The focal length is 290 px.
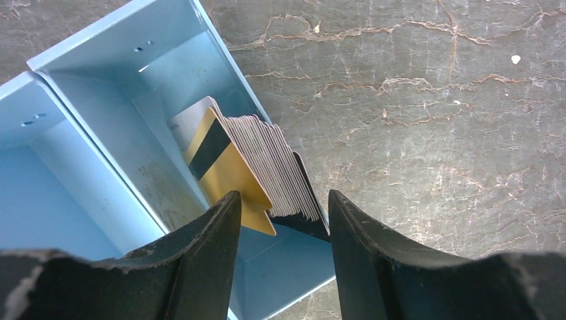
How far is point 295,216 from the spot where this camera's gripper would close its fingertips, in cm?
1.3

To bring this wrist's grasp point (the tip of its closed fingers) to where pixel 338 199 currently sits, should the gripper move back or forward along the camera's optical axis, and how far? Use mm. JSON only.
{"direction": "back", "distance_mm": 22}

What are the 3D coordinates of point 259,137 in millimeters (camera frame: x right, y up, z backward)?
(-13, 11, -137)

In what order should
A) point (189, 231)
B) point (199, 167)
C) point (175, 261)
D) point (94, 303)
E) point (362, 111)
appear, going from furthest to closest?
point (362, 111) > point (199, 167) > point (189, 231) > point (175, 261) > point (94, 303)

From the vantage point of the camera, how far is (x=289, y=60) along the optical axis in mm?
203

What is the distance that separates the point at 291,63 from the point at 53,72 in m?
0.134

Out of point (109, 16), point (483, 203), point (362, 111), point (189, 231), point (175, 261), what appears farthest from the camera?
point (483, 203)

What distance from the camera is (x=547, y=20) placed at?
0.217 m

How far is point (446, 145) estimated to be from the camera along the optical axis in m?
0.230

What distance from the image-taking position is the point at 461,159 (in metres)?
0.234

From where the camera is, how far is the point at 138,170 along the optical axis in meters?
0.153

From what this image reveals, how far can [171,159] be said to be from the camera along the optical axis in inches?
7.95

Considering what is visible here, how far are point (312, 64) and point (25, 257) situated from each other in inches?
7.69

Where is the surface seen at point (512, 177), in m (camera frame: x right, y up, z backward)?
(0.192, -0.014, -0.243)

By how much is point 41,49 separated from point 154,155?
10.2 centimetres

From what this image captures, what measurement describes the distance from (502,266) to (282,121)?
0.185 metres

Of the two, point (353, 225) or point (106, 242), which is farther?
point (106, 242)

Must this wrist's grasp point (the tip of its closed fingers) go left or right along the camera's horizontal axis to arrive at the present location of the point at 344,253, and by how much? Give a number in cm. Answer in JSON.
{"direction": "right", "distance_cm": 2.3}

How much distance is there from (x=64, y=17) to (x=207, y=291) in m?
0.201

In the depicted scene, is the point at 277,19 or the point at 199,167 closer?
the point at 199,167

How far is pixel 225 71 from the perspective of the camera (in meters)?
0.198

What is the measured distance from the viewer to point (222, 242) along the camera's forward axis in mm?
105

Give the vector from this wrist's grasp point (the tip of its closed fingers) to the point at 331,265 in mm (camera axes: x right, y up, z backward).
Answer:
(27, -42, -17)

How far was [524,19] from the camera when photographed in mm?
215

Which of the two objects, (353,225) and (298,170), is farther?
(298,170)

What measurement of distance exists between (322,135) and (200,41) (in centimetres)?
10.7

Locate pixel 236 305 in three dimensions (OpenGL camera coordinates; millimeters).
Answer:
(-30, -85, -169)
